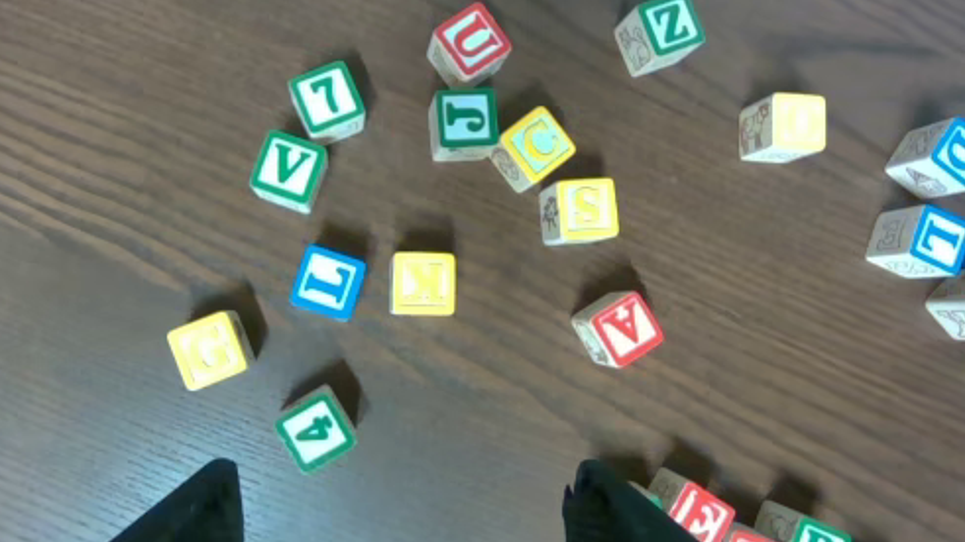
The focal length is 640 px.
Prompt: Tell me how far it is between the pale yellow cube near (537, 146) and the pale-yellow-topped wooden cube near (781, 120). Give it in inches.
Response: 5.2 inches

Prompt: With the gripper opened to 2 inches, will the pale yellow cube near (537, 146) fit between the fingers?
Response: Yes

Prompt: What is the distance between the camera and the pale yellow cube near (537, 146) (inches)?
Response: 12.6 inches

